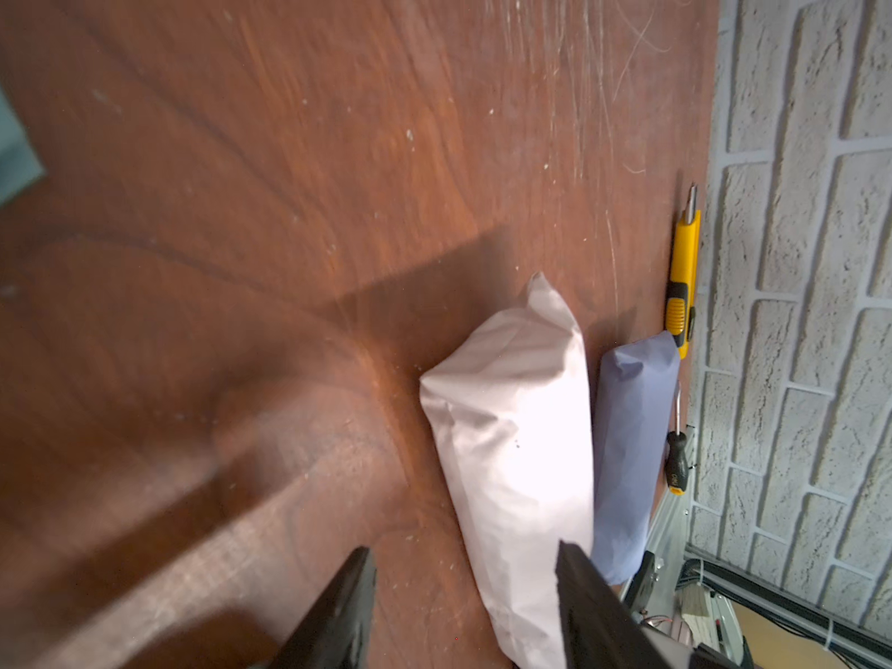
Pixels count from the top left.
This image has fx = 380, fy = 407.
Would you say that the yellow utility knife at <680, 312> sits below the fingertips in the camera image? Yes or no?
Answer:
no
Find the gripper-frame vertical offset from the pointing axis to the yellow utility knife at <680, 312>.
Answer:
down 1.7 in
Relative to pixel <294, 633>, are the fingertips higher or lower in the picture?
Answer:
higher
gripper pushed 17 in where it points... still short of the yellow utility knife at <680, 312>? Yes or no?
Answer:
no
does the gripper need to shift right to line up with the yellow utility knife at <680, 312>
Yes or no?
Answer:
yes
